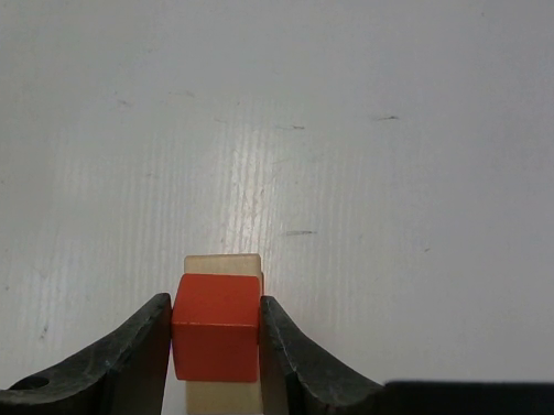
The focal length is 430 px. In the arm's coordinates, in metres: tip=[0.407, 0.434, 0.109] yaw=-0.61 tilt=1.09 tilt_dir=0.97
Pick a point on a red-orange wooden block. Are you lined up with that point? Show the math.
Red-orange wooden block: pixel (217, 307)
Going straight down, the gripper lands at: (214, 305)
Error right in the image ≈ 0.002 m
Error up in the image ≈ -0.001 m
Image right, in the arm's axes = (cos(yaw), sin(yaw)) = (cos(-0.61), sin(-0.61)) = (0.820, -0.573)
Image up, in the arm's axes = (-sin(yaw), cos(yaw)) = (0.573, 0.820)
Move = error right · image right + error up · image up = 0.002 · (0.820, -0.573) + (-0.001) · (0.573, 0.820) = (0.001, -0.002) m
New position = tip + move = (0.407, 0.434) + (0.001, -0.002) = (0.408, 0.432) m
Length of the move = √(0.001² + (-0.002)²) = 0.002 m
Lined up (within 0.02 m)? 0.002 < 0.02, so yes
